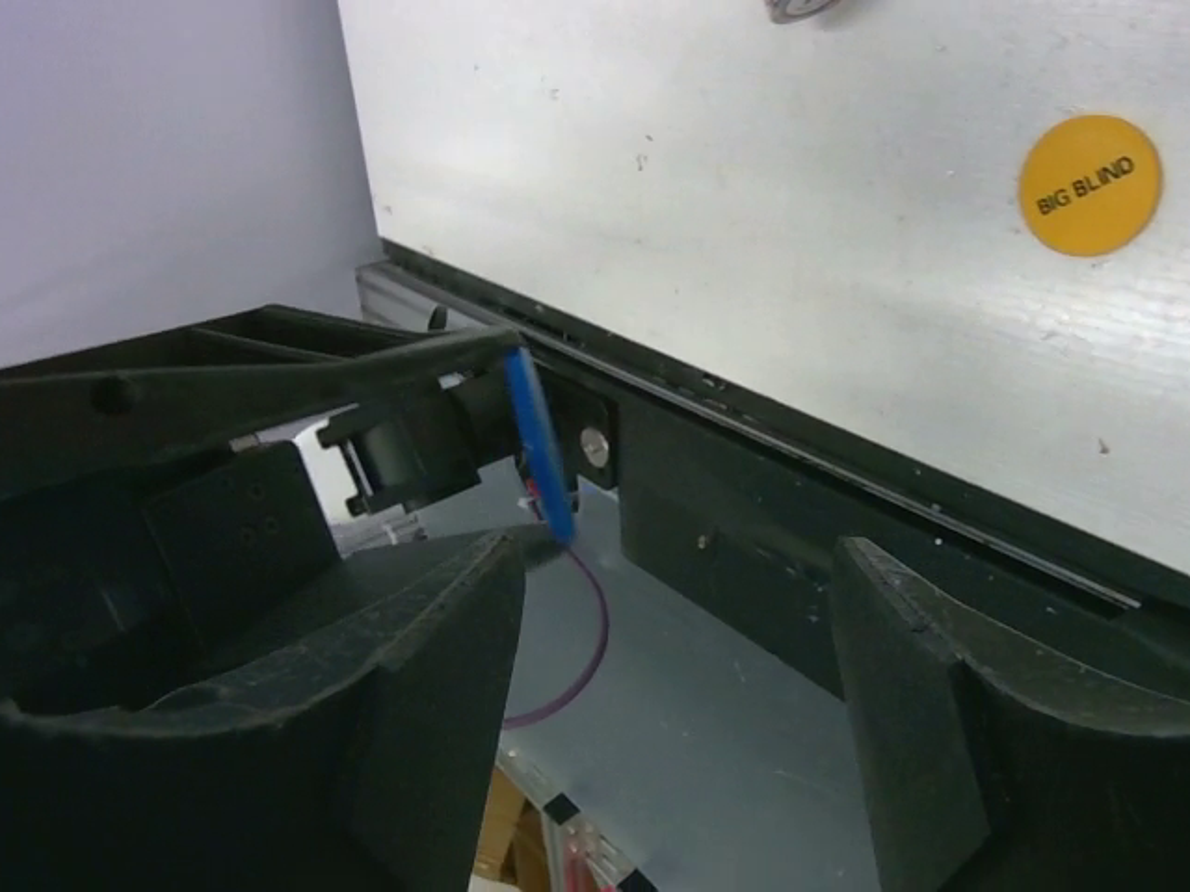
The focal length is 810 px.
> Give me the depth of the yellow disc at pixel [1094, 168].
10.9 inches.
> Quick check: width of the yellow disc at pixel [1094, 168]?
1.8 inches.
